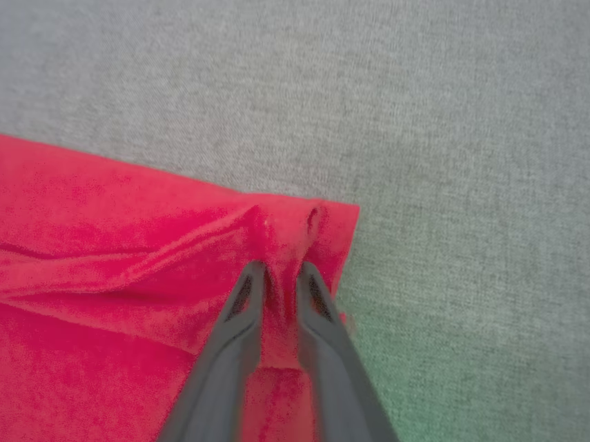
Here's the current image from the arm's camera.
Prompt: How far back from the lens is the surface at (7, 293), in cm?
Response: 11.1 centimetres

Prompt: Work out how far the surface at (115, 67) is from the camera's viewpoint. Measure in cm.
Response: 15.4 centimetres

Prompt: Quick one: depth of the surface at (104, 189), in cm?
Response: 12.4 centimetres

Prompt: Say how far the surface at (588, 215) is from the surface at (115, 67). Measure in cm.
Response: 21.6 centimetres

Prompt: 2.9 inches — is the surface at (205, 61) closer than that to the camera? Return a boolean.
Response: False

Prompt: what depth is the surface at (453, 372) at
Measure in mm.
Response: 121 millimetres

